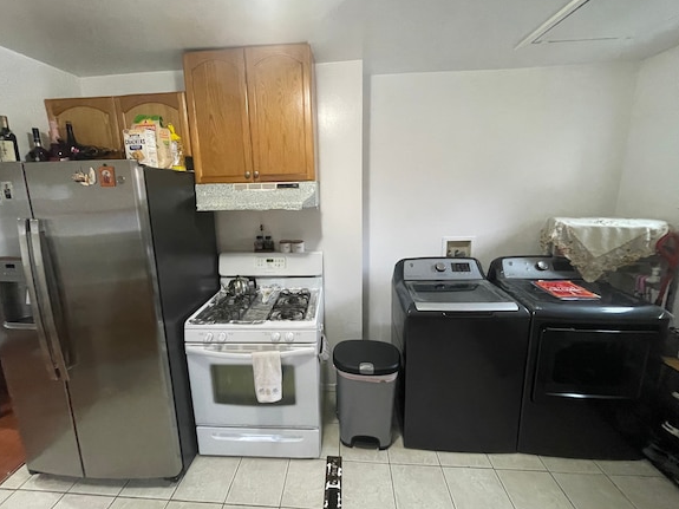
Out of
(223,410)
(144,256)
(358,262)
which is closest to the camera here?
(144,256)

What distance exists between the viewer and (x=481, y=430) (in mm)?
1835

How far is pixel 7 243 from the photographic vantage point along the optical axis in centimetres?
136

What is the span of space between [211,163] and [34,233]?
904 mm

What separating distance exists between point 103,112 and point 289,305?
168 cm

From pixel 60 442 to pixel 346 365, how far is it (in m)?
1.61

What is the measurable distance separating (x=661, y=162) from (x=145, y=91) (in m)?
3.53

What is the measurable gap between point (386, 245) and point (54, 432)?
235cm

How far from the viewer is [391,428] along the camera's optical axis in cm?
190

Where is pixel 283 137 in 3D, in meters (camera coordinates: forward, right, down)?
(1.75, -0.33, -0.70)

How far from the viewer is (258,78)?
5.56 ft

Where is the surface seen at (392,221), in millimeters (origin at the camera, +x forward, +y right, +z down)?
(2406, 420, -269)

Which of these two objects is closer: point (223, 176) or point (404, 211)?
point (223, 176)

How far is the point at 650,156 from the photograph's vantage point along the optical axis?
2.09m

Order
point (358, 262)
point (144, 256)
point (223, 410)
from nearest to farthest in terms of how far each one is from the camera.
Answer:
1. point (144, 256)
2. point (223, 410)
3. point (358, 262)

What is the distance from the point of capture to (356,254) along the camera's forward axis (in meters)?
2.21

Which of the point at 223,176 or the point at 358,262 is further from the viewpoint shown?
the point at 358,262

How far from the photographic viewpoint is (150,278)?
1.39m

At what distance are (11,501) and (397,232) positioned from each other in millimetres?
2798

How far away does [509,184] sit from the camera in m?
2.33

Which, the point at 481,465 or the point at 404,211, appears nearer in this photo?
the point at 481,465

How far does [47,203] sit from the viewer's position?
1.32m

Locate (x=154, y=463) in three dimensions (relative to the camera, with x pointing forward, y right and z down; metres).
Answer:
(1.60, -1.00, 1.12)
